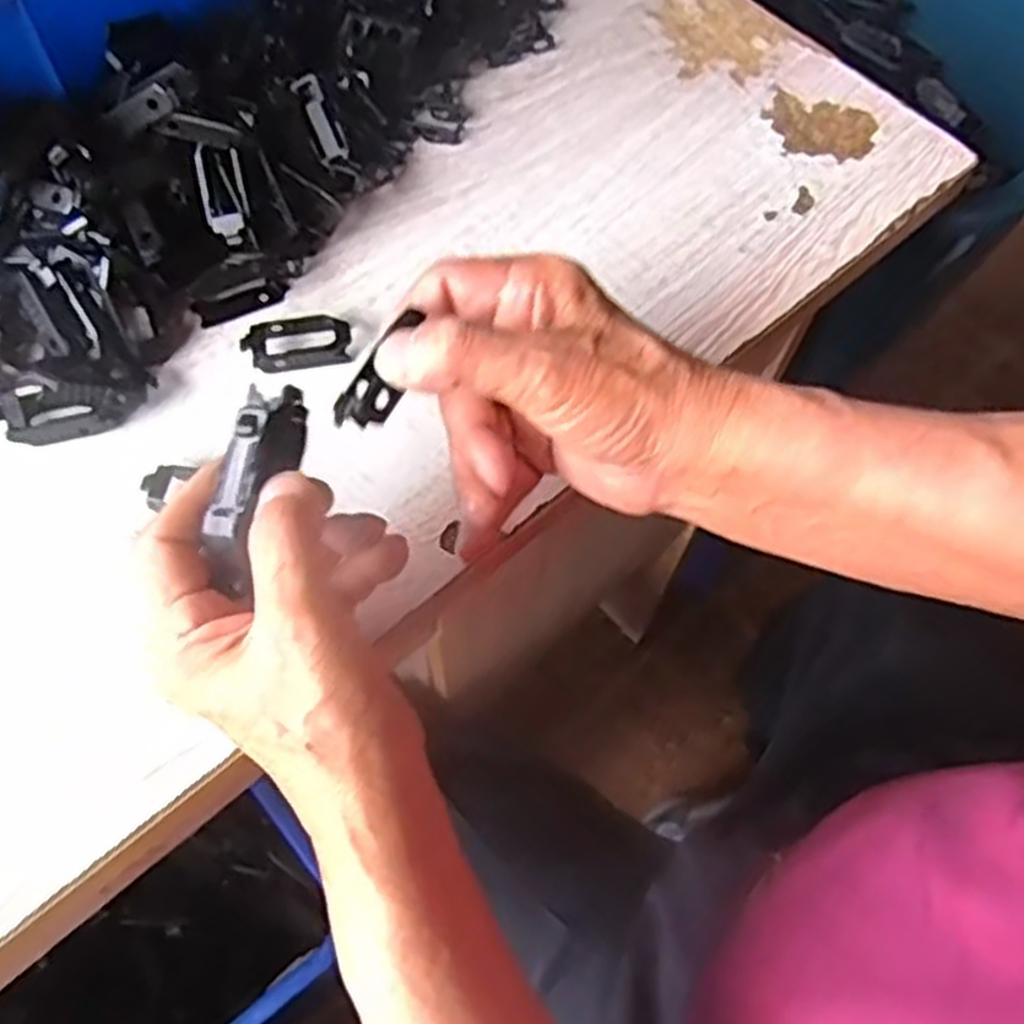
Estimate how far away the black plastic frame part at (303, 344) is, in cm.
42.7
